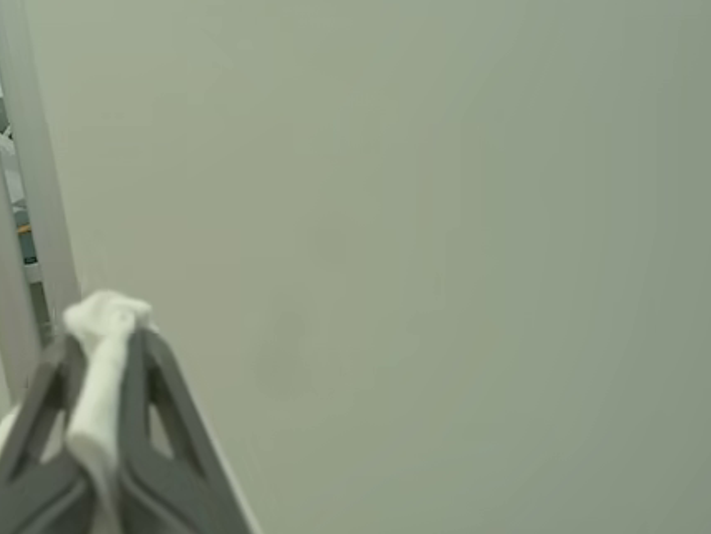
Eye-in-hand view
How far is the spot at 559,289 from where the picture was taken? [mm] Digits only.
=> 739
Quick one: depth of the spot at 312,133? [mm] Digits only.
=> 689
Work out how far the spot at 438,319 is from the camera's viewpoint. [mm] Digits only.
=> 725
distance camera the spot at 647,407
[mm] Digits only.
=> 761
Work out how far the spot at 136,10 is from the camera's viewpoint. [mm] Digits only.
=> 650
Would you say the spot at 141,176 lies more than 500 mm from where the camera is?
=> Yep.
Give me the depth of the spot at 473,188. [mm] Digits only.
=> 717
